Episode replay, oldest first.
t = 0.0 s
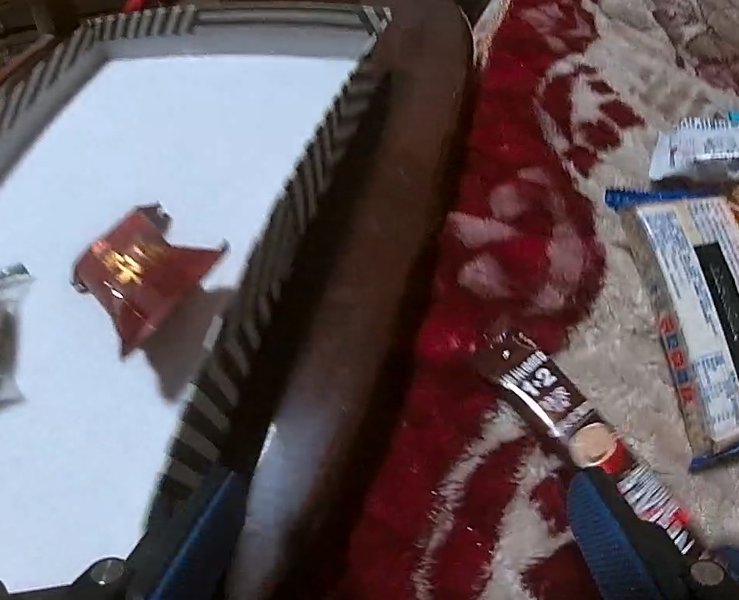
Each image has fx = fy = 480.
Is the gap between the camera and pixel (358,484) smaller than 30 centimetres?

Yep.

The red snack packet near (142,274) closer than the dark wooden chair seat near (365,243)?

Yep.

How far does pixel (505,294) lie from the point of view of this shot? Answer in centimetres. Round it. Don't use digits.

Nineteen centimetres.

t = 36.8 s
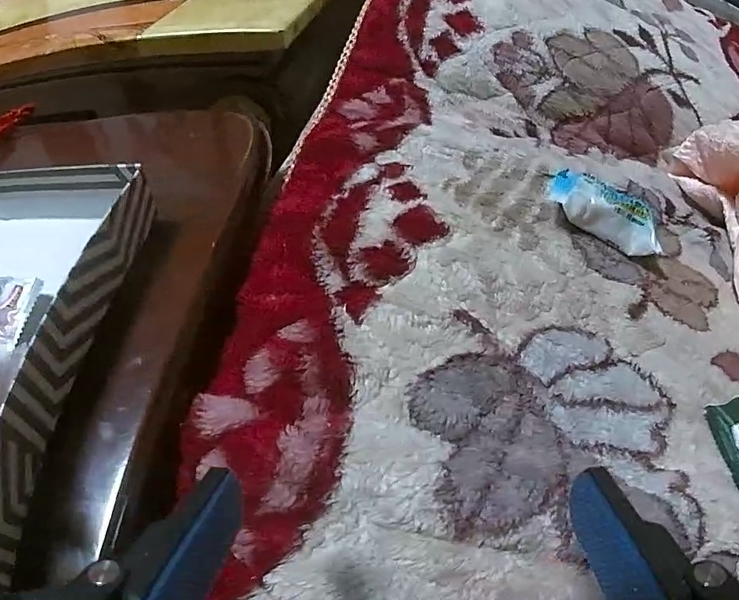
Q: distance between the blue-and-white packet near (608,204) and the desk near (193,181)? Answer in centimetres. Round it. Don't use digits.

Twenty-five centimetres.

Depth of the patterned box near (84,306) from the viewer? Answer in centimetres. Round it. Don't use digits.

Eighteen centimetres.

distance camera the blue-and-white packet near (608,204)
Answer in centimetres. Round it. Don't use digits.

Twenty-six centimetres.

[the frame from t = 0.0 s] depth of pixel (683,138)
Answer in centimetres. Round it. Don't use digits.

Twenty-one centimetres.

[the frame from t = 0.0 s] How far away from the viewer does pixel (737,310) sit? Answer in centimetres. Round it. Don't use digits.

Fifteen centimetres.

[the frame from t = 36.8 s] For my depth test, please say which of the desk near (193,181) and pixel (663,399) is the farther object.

The desk near (193,181).

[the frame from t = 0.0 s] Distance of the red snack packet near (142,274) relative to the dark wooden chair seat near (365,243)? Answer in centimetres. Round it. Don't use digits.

Nine centimetres.

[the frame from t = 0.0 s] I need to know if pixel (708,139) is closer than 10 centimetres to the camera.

Nope.

